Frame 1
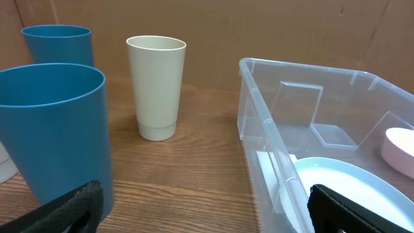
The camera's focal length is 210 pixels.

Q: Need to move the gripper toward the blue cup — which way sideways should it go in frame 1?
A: left
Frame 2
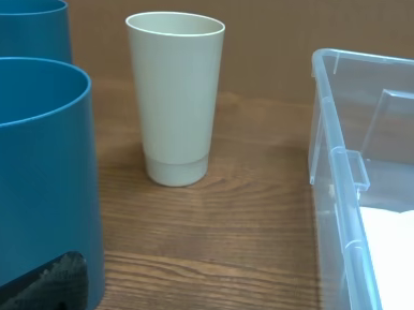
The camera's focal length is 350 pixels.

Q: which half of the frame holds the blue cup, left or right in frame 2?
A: left
